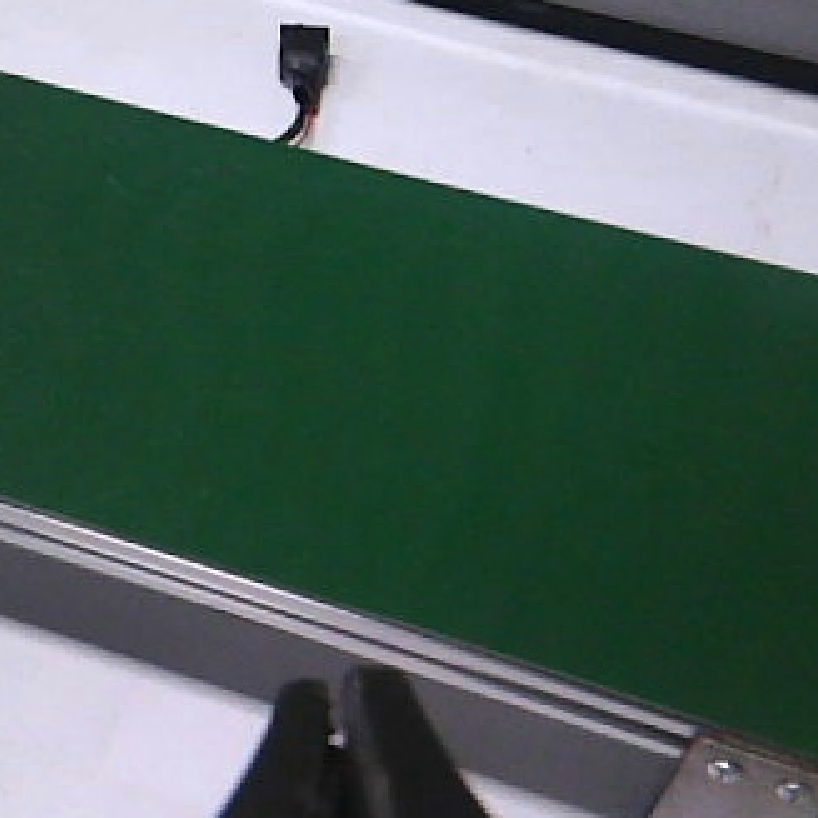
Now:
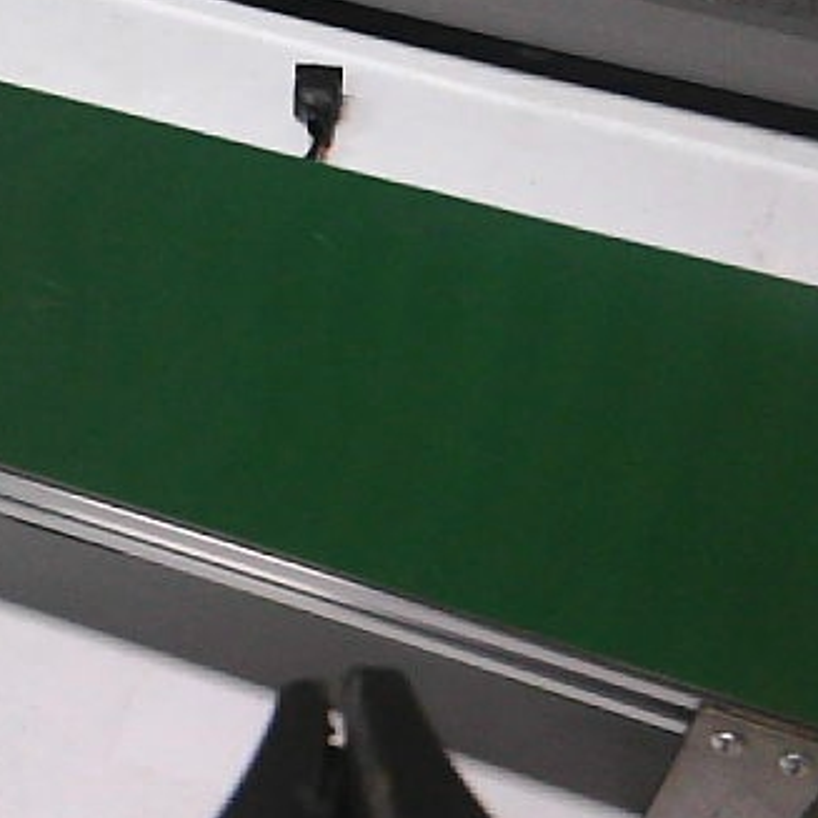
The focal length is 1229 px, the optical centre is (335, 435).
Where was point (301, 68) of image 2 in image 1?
[285, 29]
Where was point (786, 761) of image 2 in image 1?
[784, 790]
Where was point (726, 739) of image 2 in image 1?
[723, 767]
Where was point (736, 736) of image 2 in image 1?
[733, 765]
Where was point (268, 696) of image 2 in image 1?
[264, 709]
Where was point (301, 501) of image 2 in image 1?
[286, 522]
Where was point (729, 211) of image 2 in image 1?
[733, 177]
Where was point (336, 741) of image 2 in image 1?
on the gripper
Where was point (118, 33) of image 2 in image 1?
out of view
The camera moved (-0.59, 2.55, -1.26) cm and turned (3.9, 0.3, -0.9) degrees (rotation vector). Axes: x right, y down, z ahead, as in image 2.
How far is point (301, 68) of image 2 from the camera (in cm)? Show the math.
Same point in image 1: (285, 29)
Lens distortion: small
With the camera's turn undone = (285, 29) rotated by (-3.9, -0.3, 0.9) degrees = (285, 119)
Parallax in y = 119 - 68 = 51 px
Pixels from centre = 119 - 435 = -316 px
Depth = (focal length * move down - pixels from centre * move ahead) / parallax = (1229 * 2.55 - (-316) * (-1.26)) / 51 = (3133.95 - 398.16) / 51 = 2735.79 / 51 = 53.6 cm
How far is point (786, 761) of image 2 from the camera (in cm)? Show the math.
Same point in image 1: (784, 790)
Lens distortion: small
With the camera's turn undone = (784, 790) rotated by (-3.9, -0.3, 0.9) degrees = (780, 889)
Parallax in y = 889 - 761 = 128 px
Pixels from centre = 889 - 435 = 454 px
Depth = (focal length * move down - pixels from centre * move ahead) / parallax = (1229 * 2.55 - 454 * (-1.26)) / 128 = (3133.95 - (-572.04)) / 128 = 3705.99 / 128 = 29.0 cm
